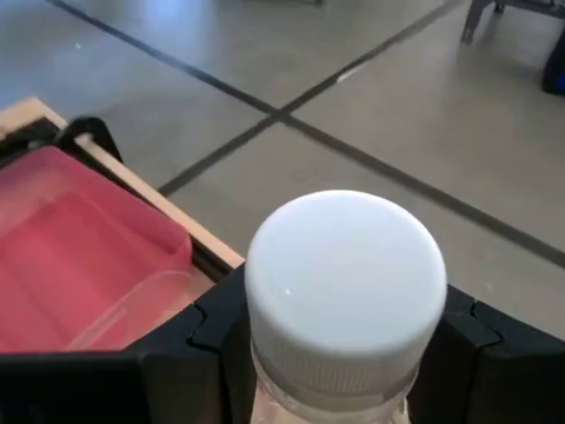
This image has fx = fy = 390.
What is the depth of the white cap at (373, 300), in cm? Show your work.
Real size ≈ 2.8 cm
Opposite edges: (247, 300), (444, 300)
Size in the image = 444 - 247 = 197 px
Distance = focal length * real size / size in the image = 390 * 2.8 / 197 = 5.5 cm
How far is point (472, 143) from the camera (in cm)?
190.8
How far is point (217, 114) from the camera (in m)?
2.118
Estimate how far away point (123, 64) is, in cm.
254.6
